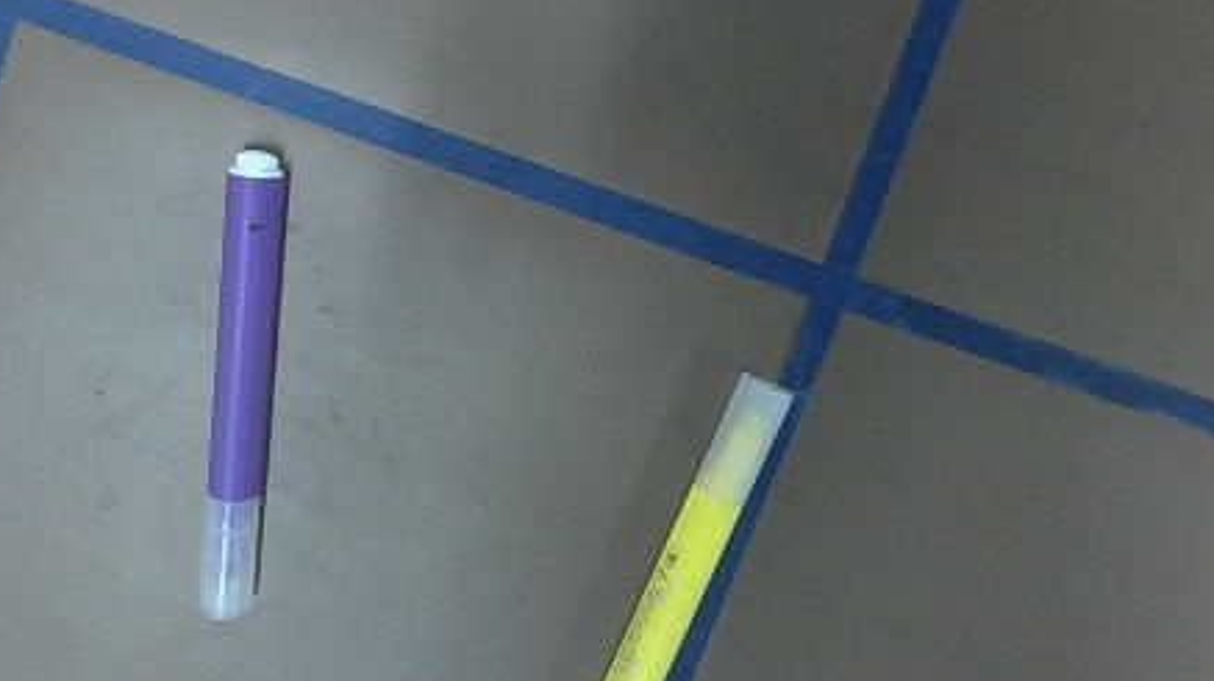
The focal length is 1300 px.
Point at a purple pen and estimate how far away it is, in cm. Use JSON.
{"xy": [256, 176], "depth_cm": 35.1}
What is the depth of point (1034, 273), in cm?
35.7
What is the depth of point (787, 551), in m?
0.376
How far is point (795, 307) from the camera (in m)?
0.359
